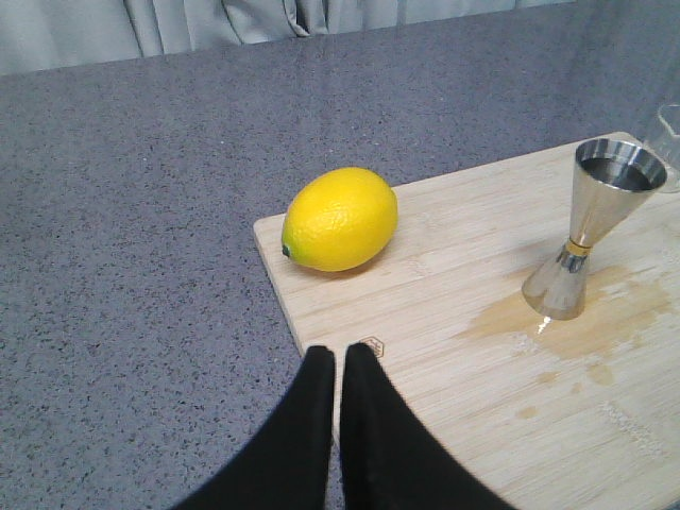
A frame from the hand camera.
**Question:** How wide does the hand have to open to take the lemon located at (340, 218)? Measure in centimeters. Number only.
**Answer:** 7.6

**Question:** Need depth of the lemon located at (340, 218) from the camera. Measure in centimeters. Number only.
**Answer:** 33.2

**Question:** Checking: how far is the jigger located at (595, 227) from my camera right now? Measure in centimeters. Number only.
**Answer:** 30.0

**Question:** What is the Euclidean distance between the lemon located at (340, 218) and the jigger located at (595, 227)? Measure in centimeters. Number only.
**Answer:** 14.8

